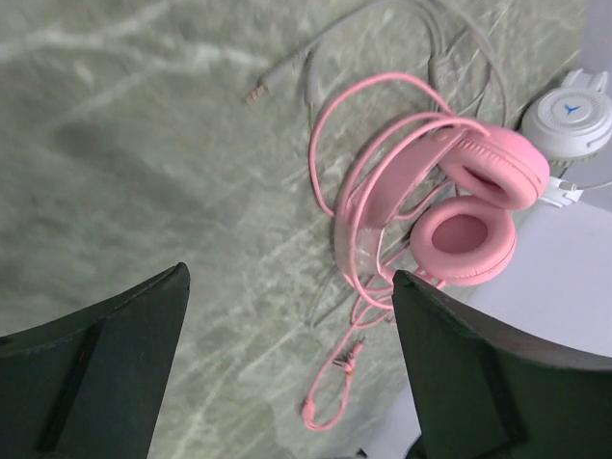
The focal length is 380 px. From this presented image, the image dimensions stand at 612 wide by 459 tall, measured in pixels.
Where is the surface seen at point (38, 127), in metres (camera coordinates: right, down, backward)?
(-0.112, -0.043, -0.156)

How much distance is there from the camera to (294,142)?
0.26m

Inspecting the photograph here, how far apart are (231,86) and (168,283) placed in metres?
0.13

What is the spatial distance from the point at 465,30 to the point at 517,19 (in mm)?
98

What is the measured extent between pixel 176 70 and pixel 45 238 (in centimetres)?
10.2

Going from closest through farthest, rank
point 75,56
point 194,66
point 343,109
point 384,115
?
1. point 75,56
2. point 194,66
3. point 343,109
4. point 384,115

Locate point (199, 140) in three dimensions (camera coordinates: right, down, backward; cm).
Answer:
(-5.8, -4.9, -20.8)

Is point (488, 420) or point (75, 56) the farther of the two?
point (75, 56)

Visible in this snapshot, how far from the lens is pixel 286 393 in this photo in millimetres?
414

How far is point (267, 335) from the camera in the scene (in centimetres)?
33.8

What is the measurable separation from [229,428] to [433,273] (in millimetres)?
255

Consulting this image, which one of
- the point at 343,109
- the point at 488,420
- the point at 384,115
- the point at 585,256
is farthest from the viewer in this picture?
the point at 585,256

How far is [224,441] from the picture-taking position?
1.216 ft

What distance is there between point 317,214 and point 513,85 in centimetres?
31.4

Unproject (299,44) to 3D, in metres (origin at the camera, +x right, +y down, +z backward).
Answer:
(-0.004, -0.109, -0.222)

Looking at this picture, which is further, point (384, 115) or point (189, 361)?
point (384, 115)

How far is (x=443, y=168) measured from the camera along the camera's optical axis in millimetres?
387

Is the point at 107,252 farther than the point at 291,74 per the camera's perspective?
No

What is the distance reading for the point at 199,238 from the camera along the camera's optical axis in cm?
23.8

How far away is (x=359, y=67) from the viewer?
0.863 ft

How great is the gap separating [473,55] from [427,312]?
338mm

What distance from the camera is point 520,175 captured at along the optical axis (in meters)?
0.32

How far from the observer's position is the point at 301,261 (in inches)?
12.64
